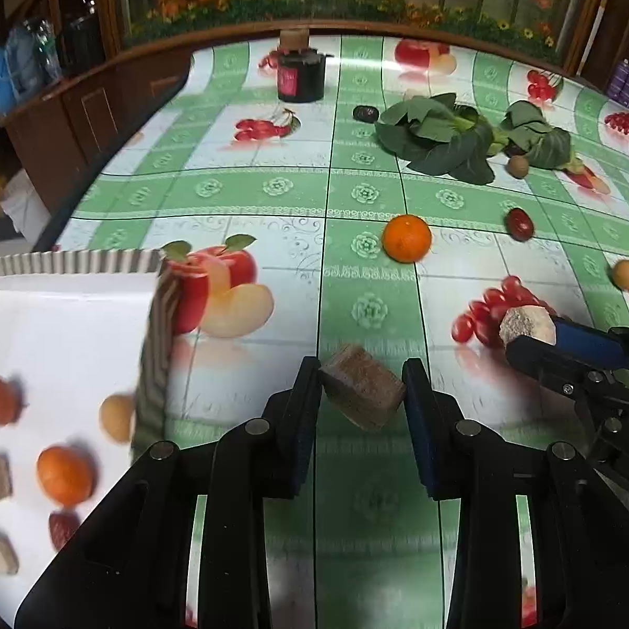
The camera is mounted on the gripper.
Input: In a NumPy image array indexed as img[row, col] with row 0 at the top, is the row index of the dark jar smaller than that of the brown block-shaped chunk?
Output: Yes
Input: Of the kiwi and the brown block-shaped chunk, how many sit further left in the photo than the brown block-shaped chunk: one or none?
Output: None
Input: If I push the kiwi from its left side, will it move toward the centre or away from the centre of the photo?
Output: Away from the centre
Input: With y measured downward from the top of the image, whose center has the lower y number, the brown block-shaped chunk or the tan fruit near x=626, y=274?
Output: The tan fruit
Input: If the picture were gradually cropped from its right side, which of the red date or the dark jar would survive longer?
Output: The dark jar
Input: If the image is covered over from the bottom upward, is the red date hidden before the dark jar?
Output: Yes
